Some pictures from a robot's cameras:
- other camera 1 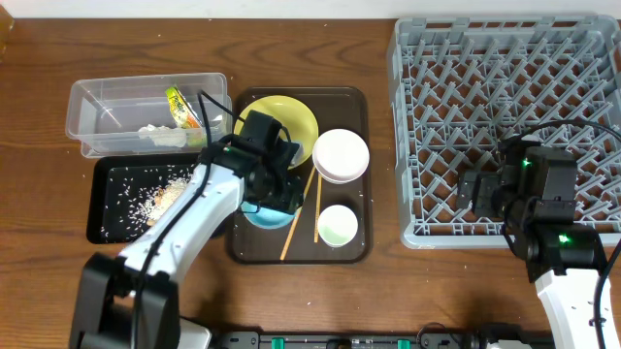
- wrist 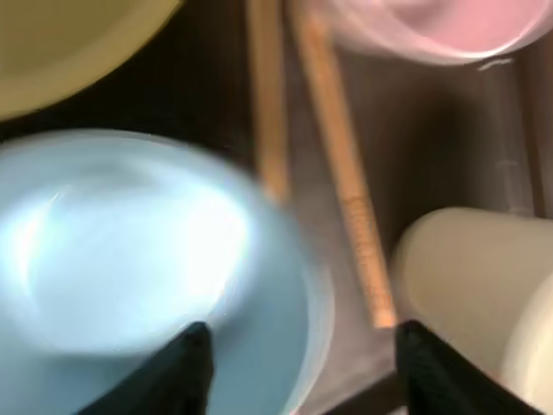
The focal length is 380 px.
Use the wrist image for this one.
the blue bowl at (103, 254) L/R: left
